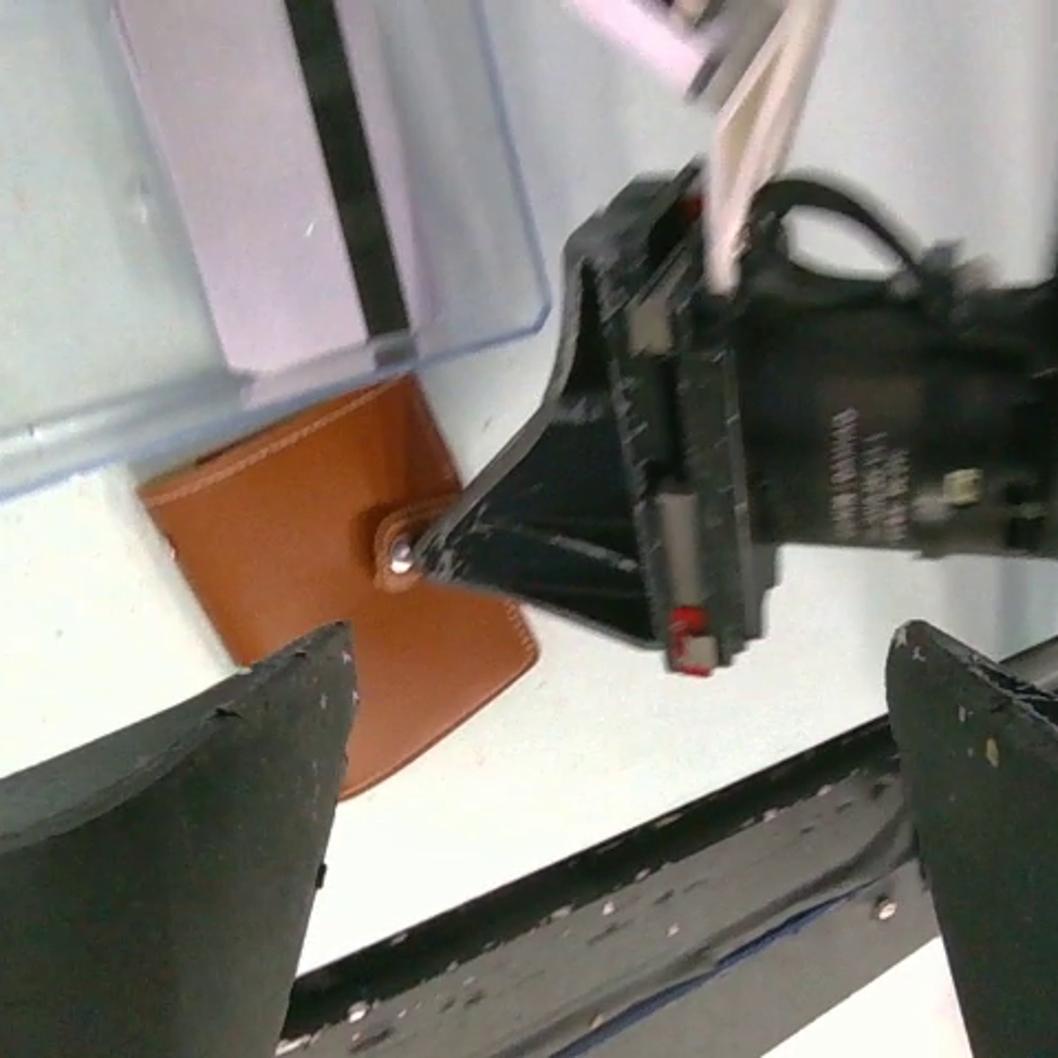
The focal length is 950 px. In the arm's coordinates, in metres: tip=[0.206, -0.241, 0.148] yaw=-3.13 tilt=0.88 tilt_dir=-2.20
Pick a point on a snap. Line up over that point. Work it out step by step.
Snap: at (400, 554)
Where the gripper would land: (339, 522)
Gap right in the image ≈ 0.016 m
Gap up in the image ≈ -0.011 m
Image right, in the arm's axes = (cos(yaw), sin(yaw)) = (cos(-3.13), sin(-3.13)) = (-1.000, -0.012)
Image up, in the arm's axes = (-sin(yaw), cos(yaw)) = (0.012, -1.000)
Move = gap right · image right + gap up · image up = 0.016 · (-1.000, -0.012) + (-0.011) · (0.012, -1.000) = (-0.016, 0.011) m
Target = tip + move = (0.206, -0.241) + (-0.016, 0.011) = (0.190, -0.230) m
Length of the move = √((-0.016)² + 0.011²) = 0.019 m
Lined up already (within 0.02 m)? 0.019 < 0.02, so yes
